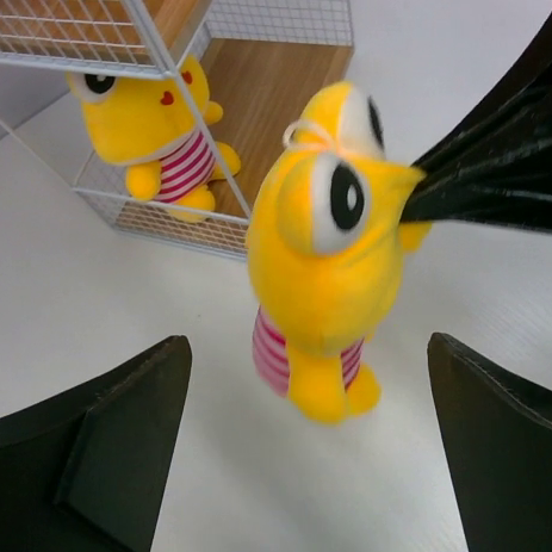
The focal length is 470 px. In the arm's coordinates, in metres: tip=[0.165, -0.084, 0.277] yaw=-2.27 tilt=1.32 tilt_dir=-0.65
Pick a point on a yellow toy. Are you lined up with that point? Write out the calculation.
Yellow toy: pixel (328, 243)
Where the gripper would land if lowered vertically: (340, 403)
Gap right in the picture: about 0.008 m, ignoring height (the point only appears left of the landing spot because of the viewpoint)
Gap up in the picture: about 0.039 m
Picture right, in the arm's axes = (cos(yaw), sin(yaw)) = (cos(-2.27), sin(-2.27)) = (-0.644, -0.765)
Picture up, in the arm's axes = (-sin(yaw), cos(yaw)) = (0.765, -0.644)
Move = gap right * picture right + gap up * picture up = 0.008 * (-0.644, -0.765) + 0.039 * (0.765, -0.644) = (0.025, -0.031) m
Target = tip + move = (0.165, -0.084) + (0.025, -0.031) = (0.190, -0.115) m
Distance to move = sqrt(0.025^2 + (-0.031)^2) = 0.040 m
Lined up (within 0.02 m)? 0.040 >= 0.02, so no
